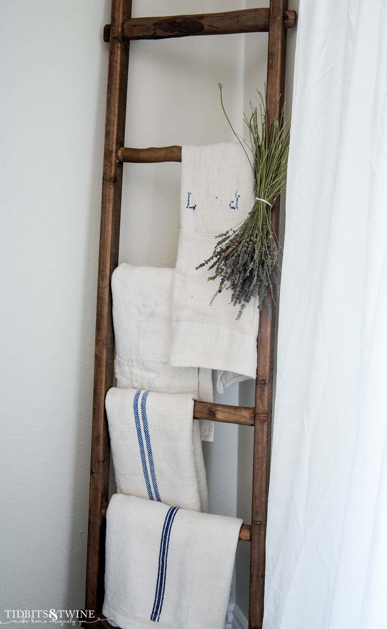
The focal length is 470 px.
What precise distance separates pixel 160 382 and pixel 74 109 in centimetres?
65

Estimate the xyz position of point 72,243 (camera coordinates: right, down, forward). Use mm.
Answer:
(-281, -164, 1089)

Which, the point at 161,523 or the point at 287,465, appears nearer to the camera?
the point at 287,465

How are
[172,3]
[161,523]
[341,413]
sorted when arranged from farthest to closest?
1. [172,3]
2. [161,523]
3. [341,413]

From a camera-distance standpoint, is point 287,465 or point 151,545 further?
point 151,545

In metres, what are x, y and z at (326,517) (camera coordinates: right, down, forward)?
(0.19, 0.29, 0.67)

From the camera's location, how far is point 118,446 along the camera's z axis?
1054 millimetres

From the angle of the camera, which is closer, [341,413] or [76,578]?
[341,413]

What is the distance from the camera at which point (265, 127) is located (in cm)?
91

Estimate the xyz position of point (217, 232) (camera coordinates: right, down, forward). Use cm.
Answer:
(5, -17, 98)

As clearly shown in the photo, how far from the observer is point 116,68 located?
1.05 metres

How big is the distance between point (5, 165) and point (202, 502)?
85 centimetres

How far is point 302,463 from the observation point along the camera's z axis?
2.31 ft

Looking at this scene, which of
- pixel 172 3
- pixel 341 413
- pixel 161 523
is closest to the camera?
pixel 341 413

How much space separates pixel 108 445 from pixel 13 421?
8.6 inches

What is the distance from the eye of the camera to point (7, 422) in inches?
40.3

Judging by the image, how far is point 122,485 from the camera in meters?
1.07

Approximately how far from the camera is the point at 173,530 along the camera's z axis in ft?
3.18

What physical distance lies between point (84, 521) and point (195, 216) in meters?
0.78

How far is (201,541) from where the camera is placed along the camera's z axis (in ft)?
3.11

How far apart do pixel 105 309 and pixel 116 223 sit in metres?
0.20

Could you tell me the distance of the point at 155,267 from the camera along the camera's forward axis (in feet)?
3.68

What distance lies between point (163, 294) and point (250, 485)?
56cm
